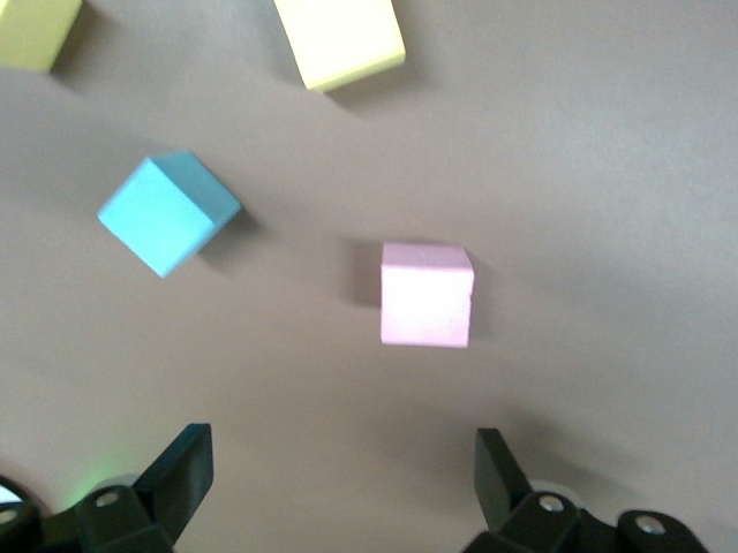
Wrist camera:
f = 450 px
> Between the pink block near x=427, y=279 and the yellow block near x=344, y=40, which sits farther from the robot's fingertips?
yellow block
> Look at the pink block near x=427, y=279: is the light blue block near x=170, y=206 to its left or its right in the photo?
left
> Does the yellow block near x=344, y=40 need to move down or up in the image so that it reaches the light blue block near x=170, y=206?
down
